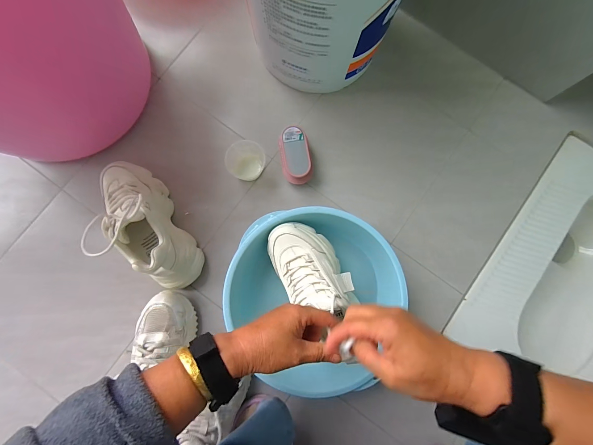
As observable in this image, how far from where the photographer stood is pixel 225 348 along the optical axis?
26.0 cm

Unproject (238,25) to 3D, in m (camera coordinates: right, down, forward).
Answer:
(-0.133, -0.452, 0.618)

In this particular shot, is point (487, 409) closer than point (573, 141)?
Yes

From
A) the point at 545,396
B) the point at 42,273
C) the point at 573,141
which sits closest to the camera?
the point at 545,396

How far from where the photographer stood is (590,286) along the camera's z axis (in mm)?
636

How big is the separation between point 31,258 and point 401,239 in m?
0.727

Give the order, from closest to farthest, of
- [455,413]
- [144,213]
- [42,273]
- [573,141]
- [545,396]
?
[545,396] → [455,413] → [144,213] → [42,273] → [573,141]

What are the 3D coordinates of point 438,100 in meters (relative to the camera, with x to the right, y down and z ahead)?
(0.302, -0.260, 0.574)

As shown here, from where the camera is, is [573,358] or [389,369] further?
[573,358]

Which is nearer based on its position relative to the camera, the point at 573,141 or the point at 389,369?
the point at 389,369

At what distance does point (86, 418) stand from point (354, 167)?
0.539 m

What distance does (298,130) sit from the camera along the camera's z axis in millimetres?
518

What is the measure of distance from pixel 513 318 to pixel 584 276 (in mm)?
304

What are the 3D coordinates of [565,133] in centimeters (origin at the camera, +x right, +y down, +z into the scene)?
(58.2, -19.3, 58.2)

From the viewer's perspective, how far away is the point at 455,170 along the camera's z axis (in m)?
0.568

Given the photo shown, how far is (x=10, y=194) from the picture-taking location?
543mm

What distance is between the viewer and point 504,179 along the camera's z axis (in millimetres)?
564

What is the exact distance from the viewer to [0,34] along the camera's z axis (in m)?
0.356

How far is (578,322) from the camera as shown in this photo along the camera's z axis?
0.611 metres

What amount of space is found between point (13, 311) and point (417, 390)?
2.282 feet

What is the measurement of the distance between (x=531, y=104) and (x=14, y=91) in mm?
948

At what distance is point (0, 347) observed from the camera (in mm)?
496

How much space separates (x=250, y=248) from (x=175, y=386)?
9.67 inches
